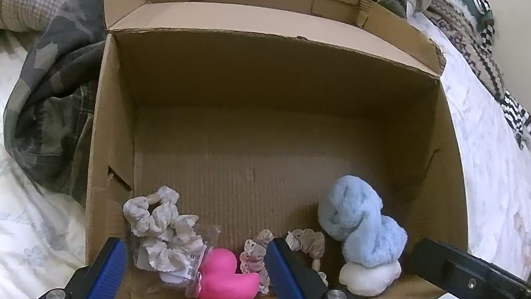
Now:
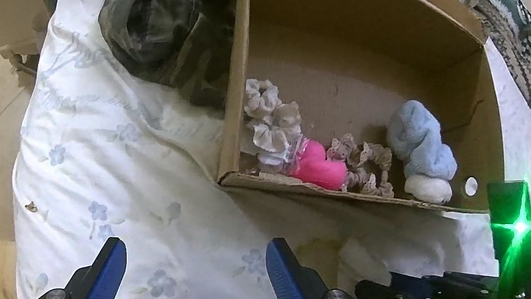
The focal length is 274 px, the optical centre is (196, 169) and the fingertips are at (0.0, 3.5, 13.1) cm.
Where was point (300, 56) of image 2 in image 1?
[208, 142]
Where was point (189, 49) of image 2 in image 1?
[80, 159]
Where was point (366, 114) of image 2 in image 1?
[293, 196]
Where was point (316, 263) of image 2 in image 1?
out of view
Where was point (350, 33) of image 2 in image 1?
[269, 100]
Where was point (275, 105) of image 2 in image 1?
[168, 223]
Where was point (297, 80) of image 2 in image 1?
[204, 174]
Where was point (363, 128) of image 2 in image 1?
[289, 214]
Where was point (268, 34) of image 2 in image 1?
[168, 121]
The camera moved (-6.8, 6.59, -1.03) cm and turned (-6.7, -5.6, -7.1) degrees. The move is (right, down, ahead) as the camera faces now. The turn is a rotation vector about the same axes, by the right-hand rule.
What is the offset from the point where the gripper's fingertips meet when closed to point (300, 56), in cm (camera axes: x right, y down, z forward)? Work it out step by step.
Same point in image 1: (208, 142)
Lens distortion: too large to triangulate
Depth ≈ 24.9 cm
Right of the camera ≈ 10.7 cm
Down from the camera ≈ -11.6 cm
From the fingertips = (right, down, depth) - fingertips = (10.7, -11.6, 24.9) - (0.0, 3.5, 13.1) = (10.7, -15.1, 11.8) cm
Is that point where the fingertips would close? no
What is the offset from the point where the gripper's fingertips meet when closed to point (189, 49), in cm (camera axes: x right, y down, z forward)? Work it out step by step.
Same point in image 1: (80, 159)
Lens distortion: too large to triangulate
Depth ≈ 23.6 cm
Right of the camera ≈ -0.6 cm
Down from the camera ≈ -11.1 cm
From the fingertips = (right, down, depth) - fingertips = (-0.6, -11.1, 23.6) - (0.0, 3.5, 13.1) = (-0.6, -14.6, 10.5) cm
Is that point where the fingertips would close? no
